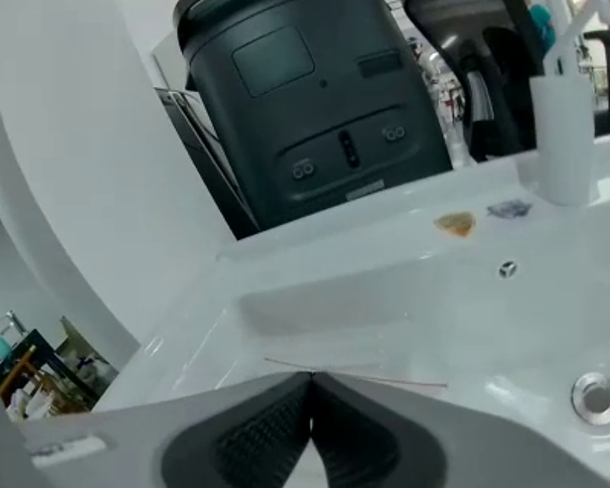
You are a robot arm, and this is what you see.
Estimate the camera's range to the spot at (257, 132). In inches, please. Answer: Somewhere near 19.3 in.
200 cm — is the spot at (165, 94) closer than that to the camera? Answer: yes
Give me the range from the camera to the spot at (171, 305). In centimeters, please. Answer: Approximately 25.3 cm.
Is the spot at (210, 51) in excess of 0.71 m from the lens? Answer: no
